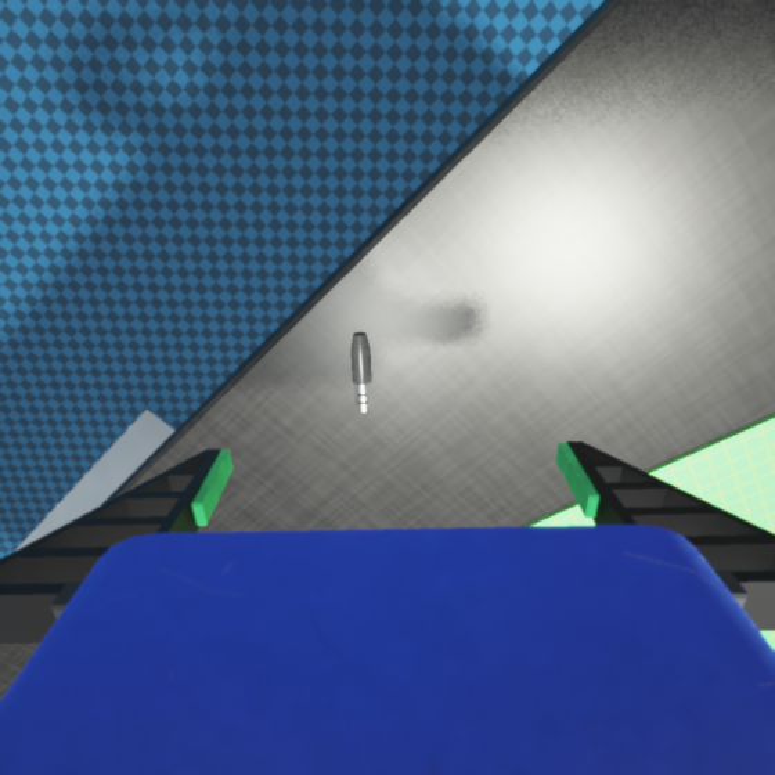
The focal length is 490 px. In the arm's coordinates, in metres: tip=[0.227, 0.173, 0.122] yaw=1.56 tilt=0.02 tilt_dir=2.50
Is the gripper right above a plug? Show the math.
Plug: at (361, 367)
Going straight down, the gripper lands at: (389, 361)
Gap right in the picture ≈ -0.011 m
Gap up in the picture ≈ 0.002 m
Picture right, in the arm's axes = (cos(yaw), sin(yaw)) = (cos(1.56), sin(1.56)) = (0.011, 1.000)
Picture up, in the arm's axes = (-sin(yaw), cos(yaw)) = (-1.000, 0.011)
Move = gap right × picture right + gap up × picture up = -0.011 × (0.011, 1.000) + 0.002 × (-1.000, 0.011) = (-0.002, -0.011) m
Goal = tip + move = (0.227, 0.173) + (-0.002, -0.011) = (0.225, 0.162) m
Length of the move = √((-0.002)² + (-0.011)²) = 0.011 m
Lined up (within 0.02 m)? 0.011 < 0.02, so yes
